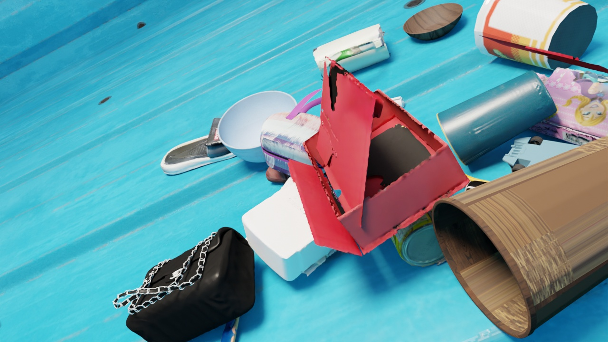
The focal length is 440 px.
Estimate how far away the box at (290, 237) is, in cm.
56.6
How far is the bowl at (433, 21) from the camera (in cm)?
89.1
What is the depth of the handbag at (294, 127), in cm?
69.4
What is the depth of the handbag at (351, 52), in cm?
87.4
